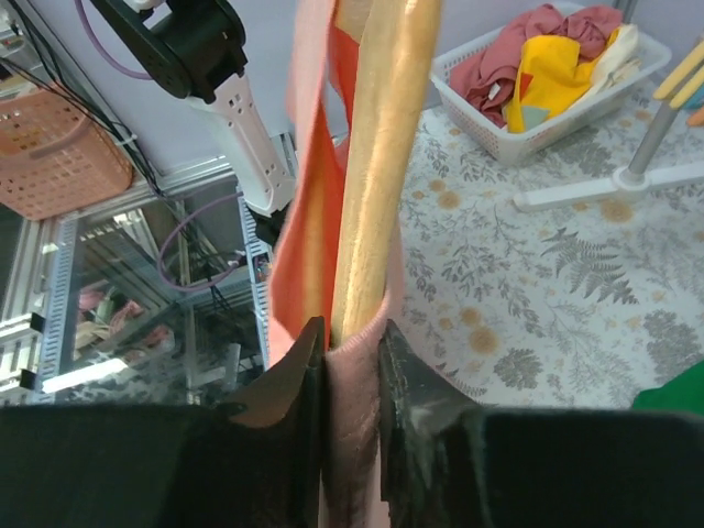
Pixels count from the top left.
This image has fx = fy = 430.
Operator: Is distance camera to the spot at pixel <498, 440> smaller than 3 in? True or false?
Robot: true
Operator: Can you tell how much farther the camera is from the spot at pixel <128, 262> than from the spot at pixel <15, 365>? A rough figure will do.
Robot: 5 in
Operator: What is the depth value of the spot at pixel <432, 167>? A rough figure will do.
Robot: 31 in
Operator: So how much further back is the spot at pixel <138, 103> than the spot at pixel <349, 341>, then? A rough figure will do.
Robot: 26 in
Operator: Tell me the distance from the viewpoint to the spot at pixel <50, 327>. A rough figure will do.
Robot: 29 in
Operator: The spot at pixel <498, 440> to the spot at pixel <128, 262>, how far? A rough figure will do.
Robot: 37 in
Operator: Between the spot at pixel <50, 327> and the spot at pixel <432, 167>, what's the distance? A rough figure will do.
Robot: 29 in
